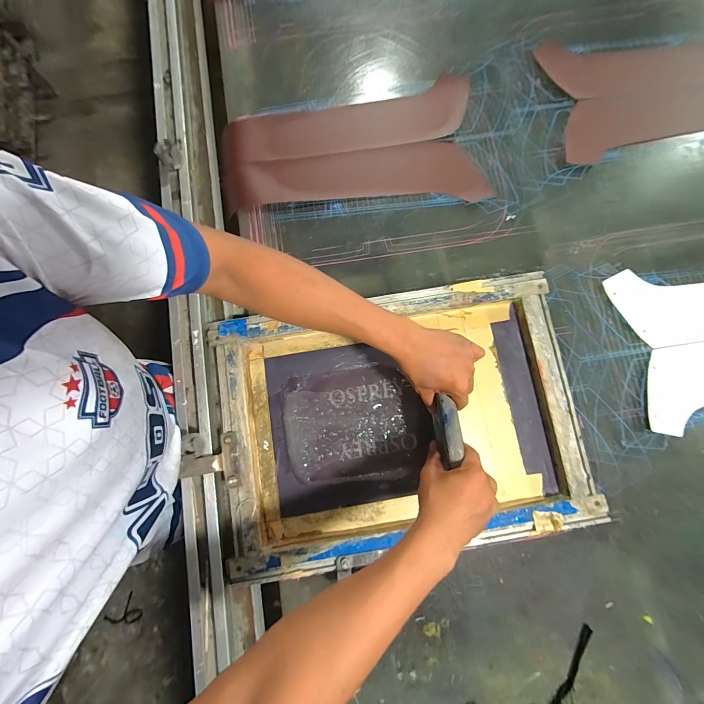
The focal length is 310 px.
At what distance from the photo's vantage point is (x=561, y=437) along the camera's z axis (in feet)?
1.552

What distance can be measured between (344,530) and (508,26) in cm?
104.5

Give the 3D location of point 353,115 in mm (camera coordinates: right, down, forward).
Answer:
(2, -455, 589)

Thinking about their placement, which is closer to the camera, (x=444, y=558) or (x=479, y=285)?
(x=444, y=558)

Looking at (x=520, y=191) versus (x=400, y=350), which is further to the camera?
(x=520, y=191)

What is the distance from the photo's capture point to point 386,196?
56.5 cm

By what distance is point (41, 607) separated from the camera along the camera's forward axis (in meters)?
0.182

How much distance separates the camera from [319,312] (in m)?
0.334

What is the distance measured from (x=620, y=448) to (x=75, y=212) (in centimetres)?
71.8

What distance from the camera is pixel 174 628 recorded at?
115.6cm

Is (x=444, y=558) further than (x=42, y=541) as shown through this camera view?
Yes

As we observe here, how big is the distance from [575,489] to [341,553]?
1.175 feet

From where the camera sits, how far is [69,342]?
0.220 m

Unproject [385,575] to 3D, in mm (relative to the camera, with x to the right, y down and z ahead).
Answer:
(32, 211, 289)

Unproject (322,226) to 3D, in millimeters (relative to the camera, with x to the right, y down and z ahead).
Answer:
(-53, -227, 553)

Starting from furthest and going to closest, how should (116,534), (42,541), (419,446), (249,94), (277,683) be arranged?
1. (249,94)
2. (419,446)
3. (116,534)
4. (277,683)
5. (42,541)

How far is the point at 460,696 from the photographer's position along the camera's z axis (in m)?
0.437

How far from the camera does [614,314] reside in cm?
53.4

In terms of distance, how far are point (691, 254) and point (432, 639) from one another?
0.779 m

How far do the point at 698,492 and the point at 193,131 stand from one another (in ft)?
3.421

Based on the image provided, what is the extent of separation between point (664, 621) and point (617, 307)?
0.478 m

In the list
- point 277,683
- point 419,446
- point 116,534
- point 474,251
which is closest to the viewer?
point 277,683

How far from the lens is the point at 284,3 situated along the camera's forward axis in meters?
0.630
